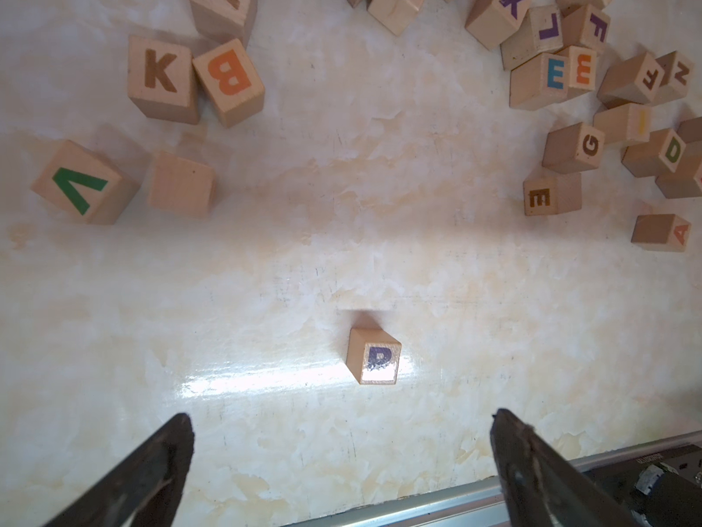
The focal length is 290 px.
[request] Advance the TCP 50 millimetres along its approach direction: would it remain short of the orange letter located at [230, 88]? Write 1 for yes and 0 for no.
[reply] 1
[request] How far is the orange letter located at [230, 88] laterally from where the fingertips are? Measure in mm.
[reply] left: 60 millimetres
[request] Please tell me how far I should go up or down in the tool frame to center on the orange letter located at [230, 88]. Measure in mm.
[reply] up: 93 millimetres
